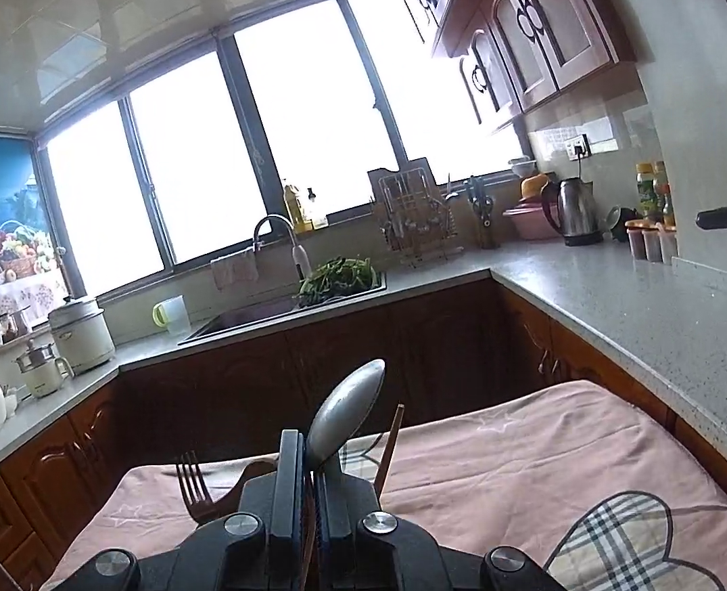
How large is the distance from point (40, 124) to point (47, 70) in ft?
2.201

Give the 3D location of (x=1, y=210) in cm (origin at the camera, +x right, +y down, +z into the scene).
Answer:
(-187.7, -51.5, 155.2)

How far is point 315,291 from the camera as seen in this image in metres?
1.575

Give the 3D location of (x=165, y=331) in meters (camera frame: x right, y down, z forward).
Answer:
(-0.975, 0.167, 1.891)

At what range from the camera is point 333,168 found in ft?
6.482

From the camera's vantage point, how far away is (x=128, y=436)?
133.5 cm

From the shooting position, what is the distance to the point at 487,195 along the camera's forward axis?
5.223 ft

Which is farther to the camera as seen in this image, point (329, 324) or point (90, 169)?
point (90, 169)

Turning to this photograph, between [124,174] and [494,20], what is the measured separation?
6.515 ft

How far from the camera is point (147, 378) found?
1402 mm

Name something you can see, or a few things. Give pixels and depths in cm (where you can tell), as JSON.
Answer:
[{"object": "chopstick", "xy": [389, 445]}, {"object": "metal spoon", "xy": [348, 408], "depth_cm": 10.5}, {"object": "grey counter", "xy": [652, 317], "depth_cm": 57.8}, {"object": "pink cloth", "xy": [531, 466], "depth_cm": 42.5}, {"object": "fork", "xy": [196, 489], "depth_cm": 27.0}]

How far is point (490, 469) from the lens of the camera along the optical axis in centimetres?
44.5

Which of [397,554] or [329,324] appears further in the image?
[329,324]

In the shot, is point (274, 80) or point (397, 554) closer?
point (397, 554)

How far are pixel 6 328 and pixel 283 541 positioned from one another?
2.050m

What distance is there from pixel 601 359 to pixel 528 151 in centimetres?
156.4

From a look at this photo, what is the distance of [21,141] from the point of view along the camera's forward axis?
5.801 ft

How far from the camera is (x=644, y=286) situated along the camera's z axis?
72.3 cm
